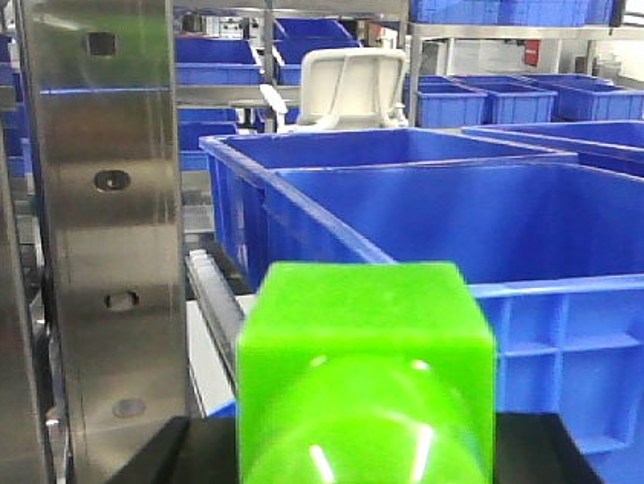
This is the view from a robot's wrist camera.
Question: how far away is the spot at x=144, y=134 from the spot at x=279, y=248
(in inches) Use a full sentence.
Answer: A straight line from the spot at x=279, y=248 to the spot at x=144, y=134 would be 13 in long.

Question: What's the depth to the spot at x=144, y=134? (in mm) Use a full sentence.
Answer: The estimated depth of the spot at x=144, y=134 from the camera is 286 mm.

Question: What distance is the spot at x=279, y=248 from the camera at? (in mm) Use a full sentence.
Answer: Along the camera's viewing axis, the spot at x=279, y=248 is 618 mm out.

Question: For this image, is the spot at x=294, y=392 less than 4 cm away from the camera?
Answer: no

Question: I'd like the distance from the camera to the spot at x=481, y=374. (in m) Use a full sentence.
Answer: The range from the camera to the spot at x=481, y=374 is 0.09 m.

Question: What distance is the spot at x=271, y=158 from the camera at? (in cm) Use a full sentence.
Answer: The range from the camera to the spot at x=271, y=158 is 114 cm.

